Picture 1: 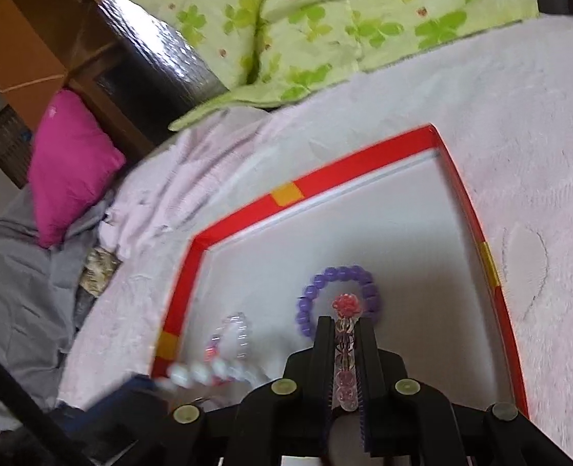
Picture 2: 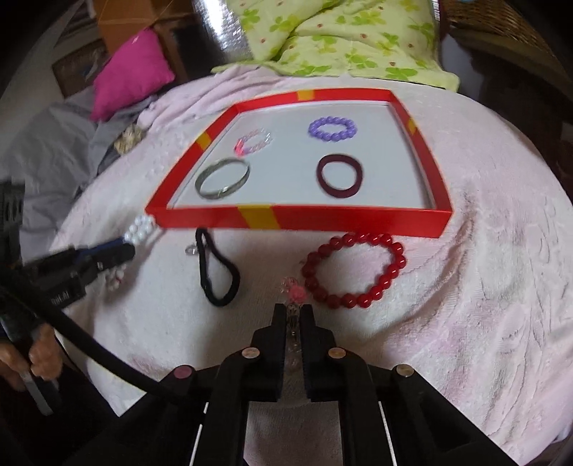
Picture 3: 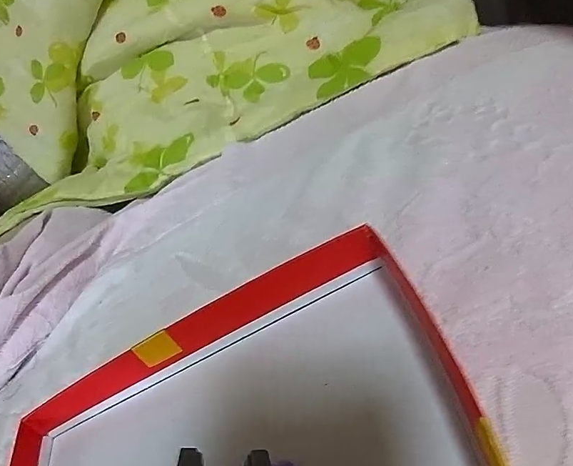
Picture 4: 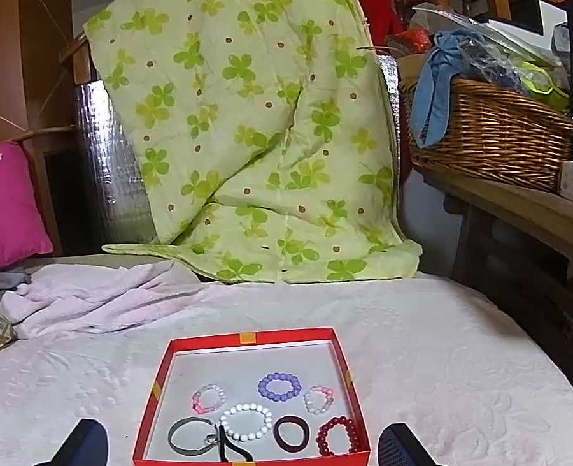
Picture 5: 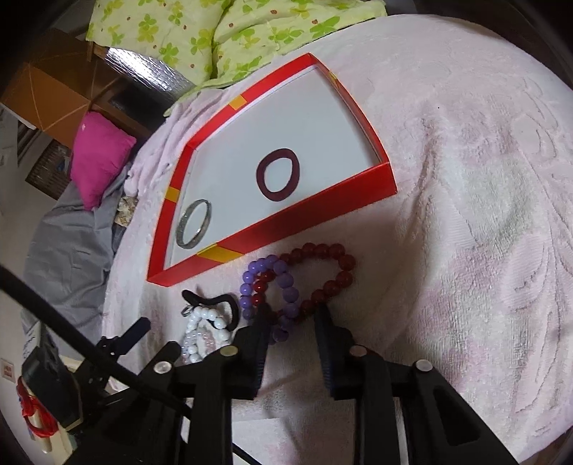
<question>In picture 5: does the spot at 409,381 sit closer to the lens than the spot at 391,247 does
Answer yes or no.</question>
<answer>yes</answer>
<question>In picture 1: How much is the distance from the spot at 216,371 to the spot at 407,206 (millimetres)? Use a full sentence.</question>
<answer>Measured in 3D, the distance from the spot at 216,371 to the spot at 407,206 is 159 millimetres.</answer>
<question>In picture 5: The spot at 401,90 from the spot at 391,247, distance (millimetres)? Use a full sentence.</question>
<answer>Measured point to point, the spot at 401,90 and the spot at 391,247 are 166 millimetres apart.</answer>
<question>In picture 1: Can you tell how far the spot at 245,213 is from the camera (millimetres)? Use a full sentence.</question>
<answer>Looking through the camera, the spot at 245,213 is about 301 millimetres away.</answer>
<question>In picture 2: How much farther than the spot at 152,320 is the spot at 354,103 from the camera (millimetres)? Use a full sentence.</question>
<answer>With the spot at 152,320 set to zero depth, the spot at 354,103 sits at 121 millimetres.</answer>
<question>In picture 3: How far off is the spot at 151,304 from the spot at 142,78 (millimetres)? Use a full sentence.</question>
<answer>The spot at 142,78 and the spot at 151,304 are 429 millimetres apart.</answer>
